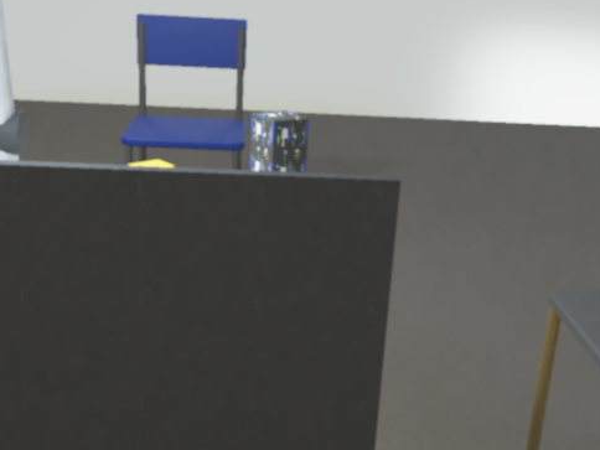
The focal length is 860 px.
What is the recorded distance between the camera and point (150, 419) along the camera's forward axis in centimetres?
109.7

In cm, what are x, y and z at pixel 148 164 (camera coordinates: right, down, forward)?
(-30.7, -12.3, 173.8)

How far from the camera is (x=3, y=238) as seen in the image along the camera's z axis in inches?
39.80

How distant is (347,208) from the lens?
1019mm

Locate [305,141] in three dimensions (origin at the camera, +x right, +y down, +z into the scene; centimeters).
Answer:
(0.9, -13.8, 142.2)

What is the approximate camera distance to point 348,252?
1.04 meters

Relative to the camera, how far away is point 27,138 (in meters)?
1.65

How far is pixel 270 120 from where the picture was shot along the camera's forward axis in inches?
54.46

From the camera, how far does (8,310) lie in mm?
1040

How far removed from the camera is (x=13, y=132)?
5.167 feet

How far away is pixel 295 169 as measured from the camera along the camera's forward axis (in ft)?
4.68

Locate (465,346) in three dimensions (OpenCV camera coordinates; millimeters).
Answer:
(510, 374, 2625)
